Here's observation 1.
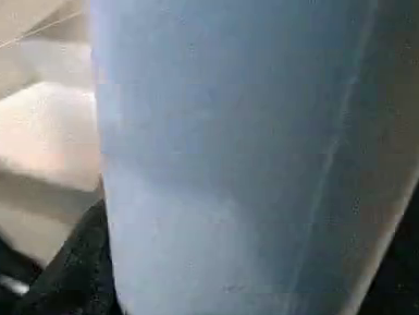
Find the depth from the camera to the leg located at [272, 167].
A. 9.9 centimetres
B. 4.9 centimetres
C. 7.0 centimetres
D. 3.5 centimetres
B.
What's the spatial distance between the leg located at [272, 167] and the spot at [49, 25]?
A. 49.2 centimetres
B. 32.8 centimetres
B.
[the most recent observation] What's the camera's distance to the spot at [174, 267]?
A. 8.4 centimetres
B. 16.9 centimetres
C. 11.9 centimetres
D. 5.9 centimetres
D.
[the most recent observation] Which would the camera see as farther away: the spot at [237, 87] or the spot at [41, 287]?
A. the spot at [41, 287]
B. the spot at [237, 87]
A.
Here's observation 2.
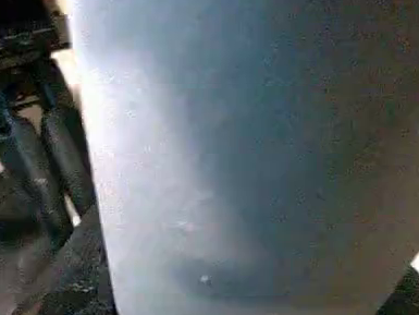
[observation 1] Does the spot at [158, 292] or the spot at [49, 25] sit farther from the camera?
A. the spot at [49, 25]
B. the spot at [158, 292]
A.
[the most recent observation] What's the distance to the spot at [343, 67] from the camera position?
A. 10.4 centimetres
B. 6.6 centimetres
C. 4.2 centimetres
C.
